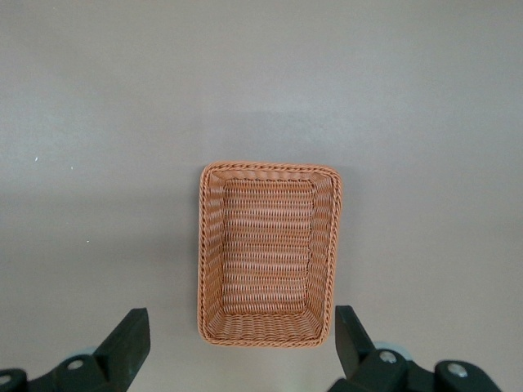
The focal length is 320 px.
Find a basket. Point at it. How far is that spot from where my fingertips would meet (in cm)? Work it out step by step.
Where the fingertips would meet: pixel (242, 312), depth: about 16.4 cm
Basket: pixel (270, 216), depth: about 60.0 cm
Forward = object depth - fingertip depth = 60.0 - 16.4 = 43.6 cm
Right of the fingertips: about 2.3 cm
Down from the fingertips: about -2.4 cm
Distance = sqrt(forward^2 + right^2 + down^2) = sqrt(43.6^2 + 2.3^2 + (-2.4)^2) = 43.7 cm
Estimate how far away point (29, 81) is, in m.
0.560
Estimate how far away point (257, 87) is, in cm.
56.8
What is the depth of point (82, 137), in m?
0.576
